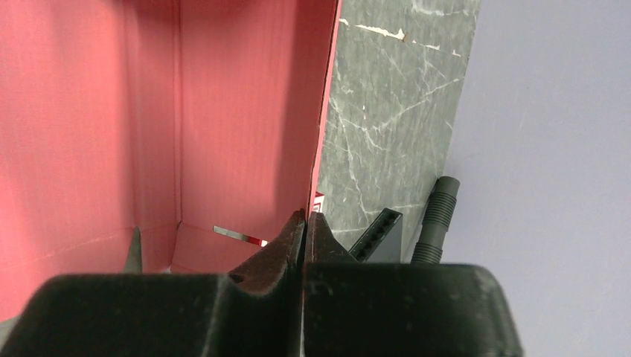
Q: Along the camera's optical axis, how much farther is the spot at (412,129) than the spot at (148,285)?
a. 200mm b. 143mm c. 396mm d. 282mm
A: c. 396mm
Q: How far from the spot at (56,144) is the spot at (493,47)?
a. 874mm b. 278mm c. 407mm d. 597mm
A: d. 597mm
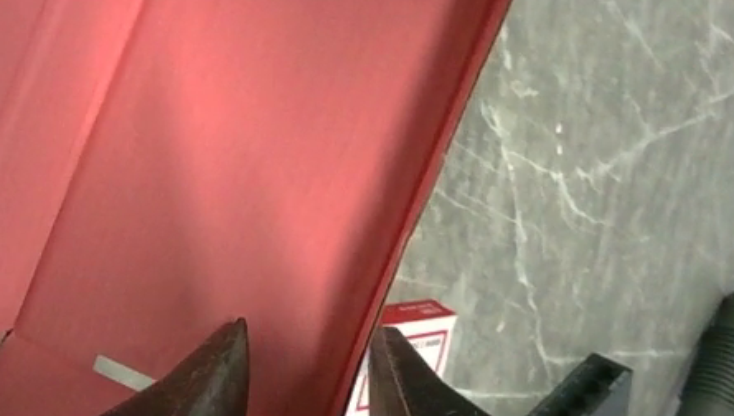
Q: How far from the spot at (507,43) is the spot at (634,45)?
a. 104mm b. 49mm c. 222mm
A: a. 104mm
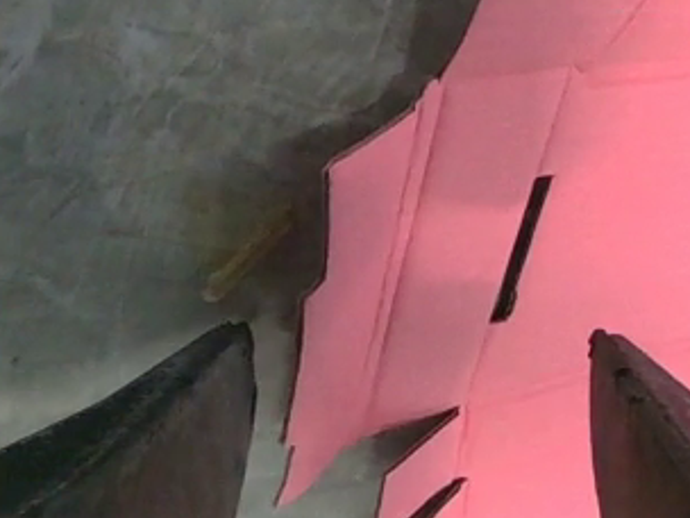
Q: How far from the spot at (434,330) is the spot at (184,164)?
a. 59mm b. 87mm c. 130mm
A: a. 59mm
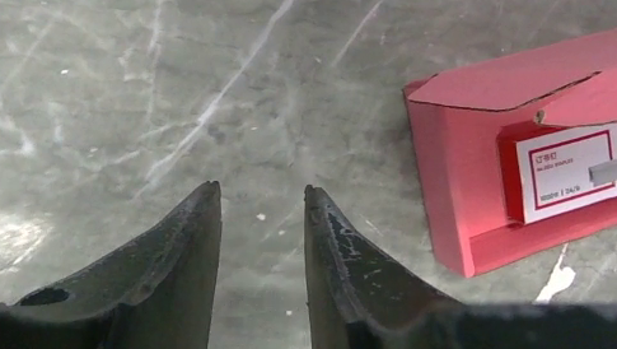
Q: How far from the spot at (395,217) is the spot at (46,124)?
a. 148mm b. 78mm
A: a. 148mm
